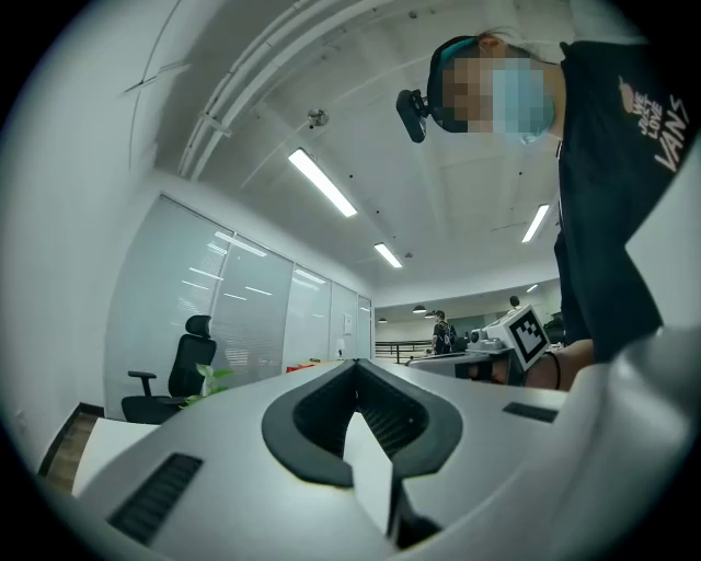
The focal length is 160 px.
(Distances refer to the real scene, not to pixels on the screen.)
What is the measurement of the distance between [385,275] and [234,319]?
14.947 ft

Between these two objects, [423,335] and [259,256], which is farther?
[423,335]

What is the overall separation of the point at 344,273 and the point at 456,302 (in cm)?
417.2

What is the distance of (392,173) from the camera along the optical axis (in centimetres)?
260.1

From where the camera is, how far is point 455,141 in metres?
1.887

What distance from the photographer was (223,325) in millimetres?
1684

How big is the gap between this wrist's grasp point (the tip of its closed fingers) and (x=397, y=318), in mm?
6380

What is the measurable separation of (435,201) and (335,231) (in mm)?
2386

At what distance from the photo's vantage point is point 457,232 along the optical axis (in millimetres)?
3895

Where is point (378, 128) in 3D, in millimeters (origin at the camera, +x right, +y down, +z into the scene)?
(379, -2153, 1882)

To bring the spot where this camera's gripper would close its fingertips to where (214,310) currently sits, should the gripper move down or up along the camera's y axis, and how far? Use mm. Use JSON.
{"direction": "down", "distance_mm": 331}

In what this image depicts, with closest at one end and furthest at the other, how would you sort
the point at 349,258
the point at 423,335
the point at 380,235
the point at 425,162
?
the point at 425,162 → the point at 380,235 → the point at 349,258 → the point at 423,335

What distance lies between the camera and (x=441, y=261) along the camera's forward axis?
16.219 feet

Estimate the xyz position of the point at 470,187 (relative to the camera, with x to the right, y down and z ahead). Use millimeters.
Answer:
(2344, -1797, 2629)

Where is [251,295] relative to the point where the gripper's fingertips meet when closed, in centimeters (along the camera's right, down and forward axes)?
(-139.7, 18.0, 196.8)

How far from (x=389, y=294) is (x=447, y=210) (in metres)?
2.971

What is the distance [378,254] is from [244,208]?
360.7cm

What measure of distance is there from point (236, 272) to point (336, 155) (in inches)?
91.83

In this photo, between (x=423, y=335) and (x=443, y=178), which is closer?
(x=443, y=178)

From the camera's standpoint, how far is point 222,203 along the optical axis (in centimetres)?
186.0

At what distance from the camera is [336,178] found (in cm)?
270.8

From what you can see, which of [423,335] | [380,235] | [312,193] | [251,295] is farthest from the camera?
[423,335]

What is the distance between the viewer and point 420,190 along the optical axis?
9.406 feet

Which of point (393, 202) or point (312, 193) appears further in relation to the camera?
point (393, 202)

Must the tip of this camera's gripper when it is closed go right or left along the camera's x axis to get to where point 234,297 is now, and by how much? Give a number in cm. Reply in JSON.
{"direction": "left", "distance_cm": 152.0}

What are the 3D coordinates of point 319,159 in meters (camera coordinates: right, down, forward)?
(-0.537, -1.961, 2.356)

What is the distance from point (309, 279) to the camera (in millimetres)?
3086
